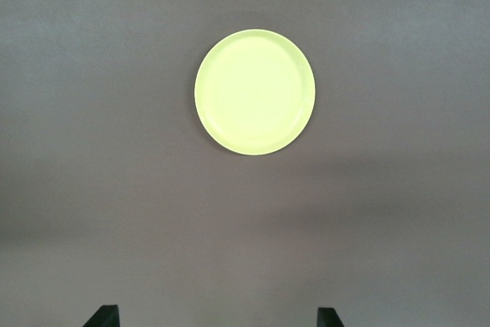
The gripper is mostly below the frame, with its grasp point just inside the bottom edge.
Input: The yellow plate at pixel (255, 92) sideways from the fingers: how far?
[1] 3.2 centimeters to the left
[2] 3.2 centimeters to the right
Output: [2] 3.2 centimeters to the right
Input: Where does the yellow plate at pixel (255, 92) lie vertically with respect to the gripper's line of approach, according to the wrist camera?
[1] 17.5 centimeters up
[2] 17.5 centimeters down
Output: [1] 17.5 centimeters up
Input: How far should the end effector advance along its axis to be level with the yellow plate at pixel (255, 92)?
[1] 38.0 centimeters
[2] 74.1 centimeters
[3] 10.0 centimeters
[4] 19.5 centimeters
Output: [1] 38.0 centimeters
